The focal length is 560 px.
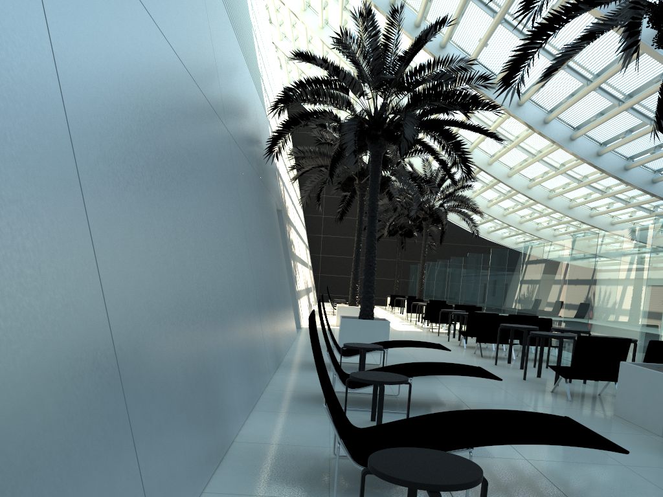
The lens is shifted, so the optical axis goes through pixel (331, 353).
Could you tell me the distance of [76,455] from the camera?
2031 mm

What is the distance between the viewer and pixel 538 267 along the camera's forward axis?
45.9 ft

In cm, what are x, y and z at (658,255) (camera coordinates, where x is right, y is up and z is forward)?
(485, 146, 836)

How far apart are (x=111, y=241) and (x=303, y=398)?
4055mm

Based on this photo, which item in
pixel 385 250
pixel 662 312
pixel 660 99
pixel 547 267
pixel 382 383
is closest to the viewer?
pixel 382 383

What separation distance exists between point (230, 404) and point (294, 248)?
14.4 m

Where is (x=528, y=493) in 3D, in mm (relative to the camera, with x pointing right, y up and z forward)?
(1360, -969, 3908)

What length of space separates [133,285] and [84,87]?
37.1 inches

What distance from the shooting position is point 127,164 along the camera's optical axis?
3.09 m

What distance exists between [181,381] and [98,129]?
4.83ft

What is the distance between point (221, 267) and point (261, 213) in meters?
4.86

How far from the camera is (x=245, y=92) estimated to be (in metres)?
10.3

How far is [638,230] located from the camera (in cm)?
967

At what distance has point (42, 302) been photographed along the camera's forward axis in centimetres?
196

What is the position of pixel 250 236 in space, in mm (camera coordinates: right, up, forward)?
(-1126, 1622, 7825)

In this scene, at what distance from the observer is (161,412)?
9.88 feet

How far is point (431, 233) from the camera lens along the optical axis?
35875mm

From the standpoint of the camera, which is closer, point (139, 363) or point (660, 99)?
point (139, 363)

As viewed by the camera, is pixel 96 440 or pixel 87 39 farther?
pixel 87 39

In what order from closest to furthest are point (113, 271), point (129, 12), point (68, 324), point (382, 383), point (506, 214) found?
point (68, 324) → point (113, 271) → point (129, 12) → point (382, 383) → point (506, 214)

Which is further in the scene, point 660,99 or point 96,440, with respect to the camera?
point 660,99

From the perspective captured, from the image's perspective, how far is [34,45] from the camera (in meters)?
2.20

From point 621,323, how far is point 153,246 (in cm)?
915
